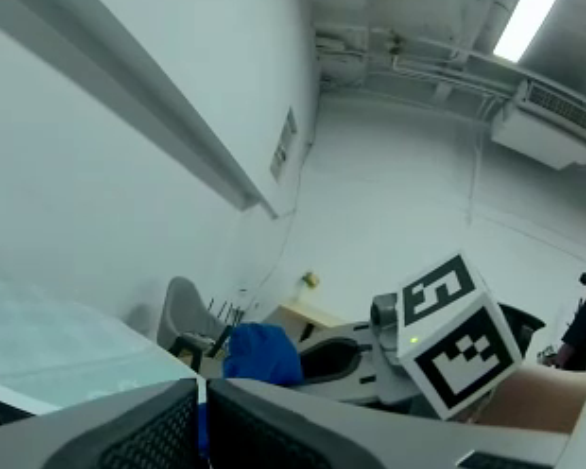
**Question:** which one is more distant point (x=214, y=188) or point (x=339, y=140)
**Answer:** point (x=339, y=140)

**Question:** For point (x=392, y=29) and point (x=163, y=195), whose distance to the camera is larger?
**Answer:** point (x=392, y=29)

**Question:** how far away is point (x=424, y=61) from the camera in this shot
(Unit: m)
**Answer:** 2.54 metres

